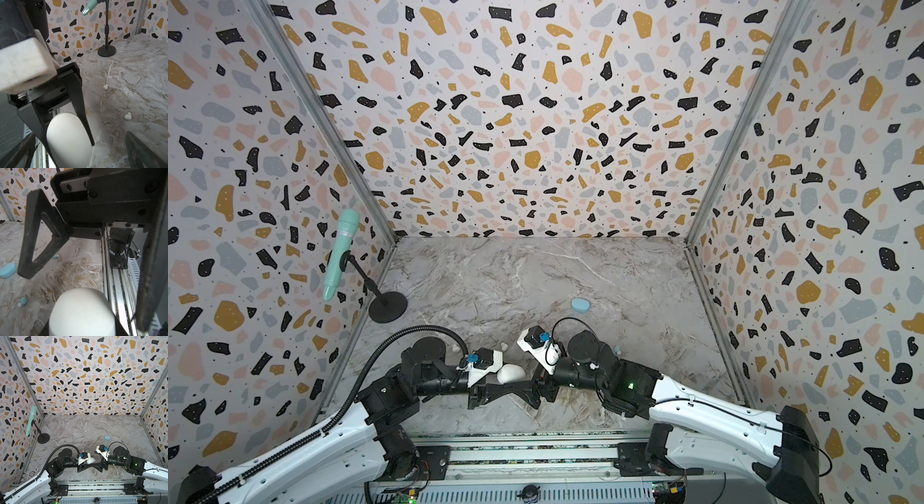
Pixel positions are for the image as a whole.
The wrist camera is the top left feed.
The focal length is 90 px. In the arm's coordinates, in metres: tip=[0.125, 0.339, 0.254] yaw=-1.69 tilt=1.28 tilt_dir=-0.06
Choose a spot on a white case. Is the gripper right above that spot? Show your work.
White case: at (67, 135)
Spot straight below the gripper: (81, 138)
Offset right in the image ≈ -0.013 m
Offset up in the image ≈ 0.001 m
Image right, in the arm's axes = (cos(yaw), sin(yaw)) = (cos(-1.69), sin(-1.69)) = (-0.119, -0.993)
Image up, in the arm's axes = (-sin(yaw), cos(yaw)) = (0.993, -0.119)
Move = offset right × image right + offset up × image up = -0.013 × (-0.119, -0.993) + 0.001 × (0.993, -0.119) = (0.003, 0.013) m
Goal = tip + move = (0.125, 0.339) + (0.003, 0.013) = (0.128, 0.352) m
Distance to move = √(0.003² + 0.013²) = 0.013 m
Lined up (within 0.02 m)? 0.013 < 0.02, so yes
